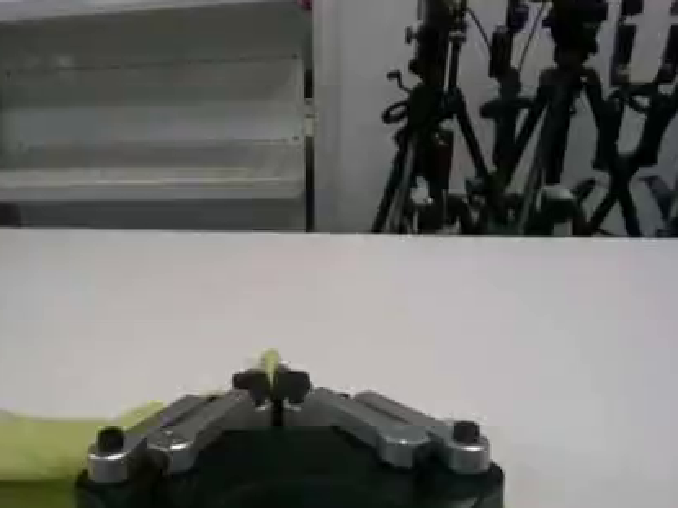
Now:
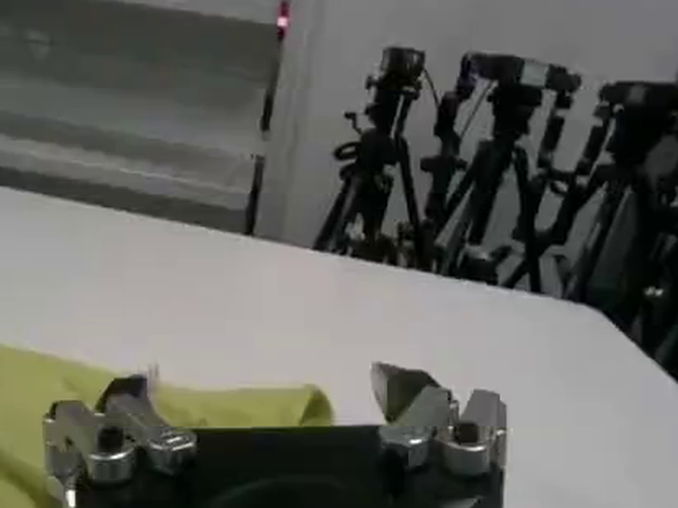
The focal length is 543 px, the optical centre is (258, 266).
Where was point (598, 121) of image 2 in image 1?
[677, 19]
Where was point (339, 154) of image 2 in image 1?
[387, 117]
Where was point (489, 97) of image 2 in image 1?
[544, 21]
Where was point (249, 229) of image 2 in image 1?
[307, 215]
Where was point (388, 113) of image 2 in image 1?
[435, 64]
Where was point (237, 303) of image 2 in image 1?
[324, 313]
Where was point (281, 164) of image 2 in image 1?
[330, 139]
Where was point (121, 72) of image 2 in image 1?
[150, 81]
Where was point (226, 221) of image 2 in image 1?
[281, 212]
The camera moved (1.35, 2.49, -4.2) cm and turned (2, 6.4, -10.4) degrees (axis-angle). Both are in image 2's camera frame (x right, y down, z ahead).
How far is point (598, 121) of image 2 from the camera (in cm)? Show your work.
Same point in image 1: (677, 19)
Lens distortion: too large to triangulate
Depth ≈ 129.6 cm
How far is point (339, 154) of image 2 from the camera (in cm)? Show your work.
Same point in image 1: (387, 117)
Lens distortion: small
With the camera's turn undone = (387, 117) rotated by (-2, -6.4, 10.4) degrees = (346, 160)
Disparity in x = 346 − 339 = 7 px, too small to triangulate
Depth ≈ 133.4 cm
